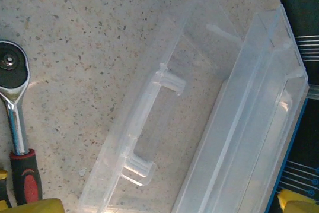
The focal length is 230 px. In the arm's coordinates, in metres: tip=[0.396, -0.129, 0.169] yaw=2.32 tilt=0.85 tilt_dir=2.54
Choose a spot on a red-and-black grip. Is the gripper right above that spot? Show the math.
Red-and-black grip: pixel (26, 178)
Where the gripper would land: (38, 130)
Gap right in the picture ≈ -0.019 m
Gap up in the picture ≈ -0.033 m
Picture right, in the arm's axes = (cos(yaw), sin(yaw)) = (cos(2.32), sin(2.32)) = (-0.681, 0.732)
Picture up, in the arm's axes = (-sin(yaw), cos(yaw)) = (-0.732, -0.681)
Move = gap right · picture right + gap up · picture up = -0.019 · (-0.681, 0.732) + (-0.033) · (-0.732, -0.681) = (0.037, 0.009) m
New position = tip + move = (0.396, -0.129) + (0.037, 0.009) = (0.433, -0.120) m
Distance to move = √(0.037² + 0.009²) = 0.038 m
Lined up (within 0.02 m)? 0.038 ≥ 0.02, so no
